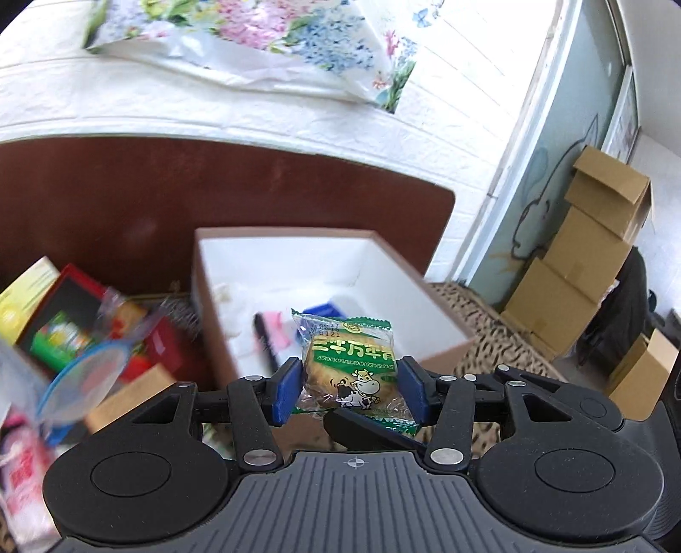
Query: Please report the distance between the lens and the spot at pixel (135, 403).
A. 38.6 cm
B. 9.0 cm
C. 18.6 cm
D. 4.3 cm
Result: C
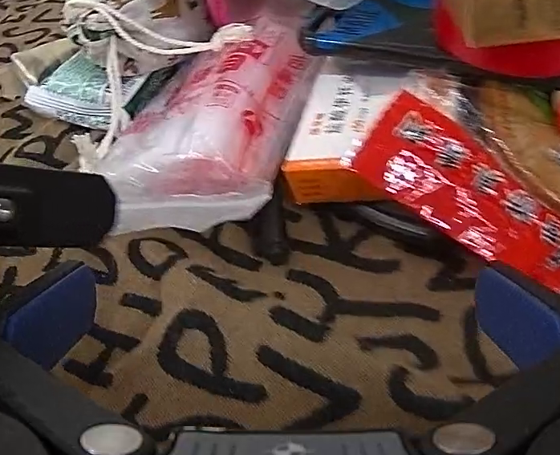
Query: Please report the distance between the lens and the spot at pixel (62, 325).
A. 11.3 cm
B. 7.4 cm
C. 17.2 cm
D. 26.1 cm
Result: A
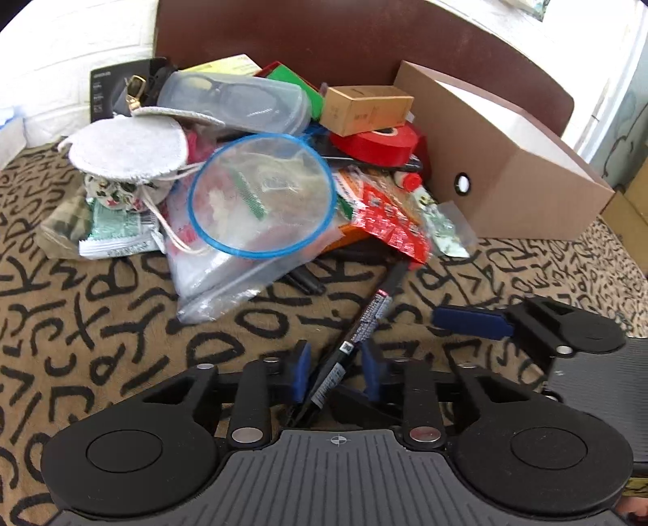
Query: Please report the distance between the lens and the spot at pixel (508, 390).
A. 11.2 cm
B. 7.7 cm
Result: B
